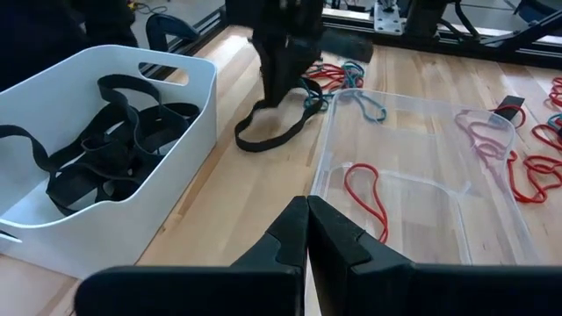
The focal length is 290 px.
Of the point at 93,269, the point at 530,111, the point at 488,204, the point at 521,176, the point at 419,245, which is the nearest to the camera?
the point at 93,269

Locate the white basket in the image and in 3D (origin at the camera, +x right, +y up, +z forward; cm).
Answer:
(198, 96), at (-8.6, 6.5, 28.8)

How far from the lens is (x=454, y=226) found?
9.52 inches

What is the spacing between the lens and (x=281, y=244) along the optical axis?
0.220ft

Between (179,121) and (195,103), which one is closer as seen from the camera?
(179,121)

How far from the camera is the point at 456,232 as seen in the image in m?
0.238

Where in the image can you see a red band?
(364, 195)

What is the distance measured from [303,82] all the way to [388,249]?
0.344 metres

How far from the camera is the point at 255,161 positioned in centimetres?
28.9

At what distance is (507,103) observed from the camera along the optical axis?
359mm

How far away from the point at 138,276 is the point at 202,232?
20.3 centimetres

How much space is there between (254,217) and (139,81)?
7.49 inches

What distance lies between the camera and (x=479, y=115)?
36.2 centimetres

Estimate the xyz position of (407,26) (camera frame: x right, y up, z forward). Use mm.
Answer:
(226, 244, 514)

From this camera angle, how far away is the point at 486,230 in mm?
240

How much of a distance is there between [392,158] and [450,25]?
0.368 meters

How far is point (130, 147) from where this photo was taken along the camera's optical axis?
10.14 inches

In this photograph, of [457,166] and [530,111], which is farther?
[530,111]

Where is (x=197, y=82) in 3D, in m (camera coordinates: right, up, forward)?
(-0.084, 0.077, 0.279)
